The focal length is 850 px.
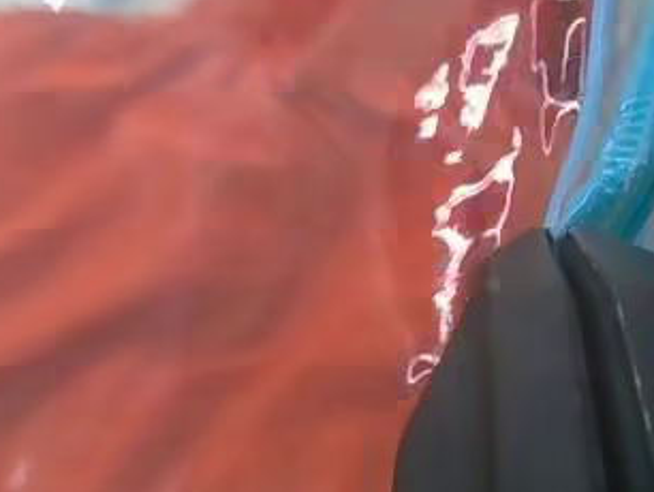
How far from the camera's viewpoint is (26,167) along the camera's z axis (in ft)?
0.629

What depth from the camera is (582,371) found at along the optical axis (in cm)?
6.7

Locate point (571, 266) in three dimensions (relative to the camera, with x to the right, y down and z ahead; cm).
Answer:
(2.3, 0.2, 7.8)

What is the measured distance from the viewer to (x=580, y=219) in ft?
0.307

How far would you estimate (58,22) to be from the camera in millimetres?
207

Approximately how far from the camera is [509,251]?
0.265ft

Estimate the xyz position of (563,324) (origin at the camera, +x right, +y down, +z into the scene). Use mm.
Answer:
(20, 7, 69)

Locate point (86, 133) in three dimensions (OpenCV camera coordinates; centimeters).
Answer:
(-5.1, -2.4, 19.1)

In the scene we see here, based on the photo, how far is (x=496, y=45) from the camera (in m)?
0.155

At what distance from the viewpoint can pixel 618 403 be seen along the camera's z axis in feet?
0.206

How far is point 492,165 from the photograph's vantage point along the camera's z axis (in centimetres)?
14.2

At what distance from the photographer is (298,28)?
182 millimetres

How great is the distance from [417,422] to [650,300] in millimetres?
22
